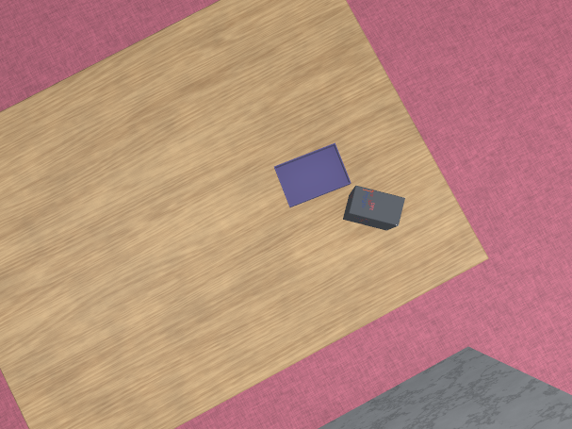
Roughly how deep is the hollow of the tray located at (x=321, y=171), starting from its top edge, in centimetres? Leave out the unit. 2
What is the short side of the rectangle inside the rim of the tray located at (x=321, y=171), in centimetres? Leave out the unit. 7
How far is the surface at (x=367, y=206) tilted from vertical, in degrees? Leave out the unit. 90
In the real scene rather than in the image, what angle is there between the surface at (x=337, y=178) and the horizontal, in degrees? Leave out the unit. 0
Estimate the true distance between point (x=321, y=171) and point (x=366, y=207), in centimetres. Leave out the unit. 16
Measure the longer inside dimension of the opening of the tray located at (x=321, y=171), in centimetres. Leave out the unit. 10
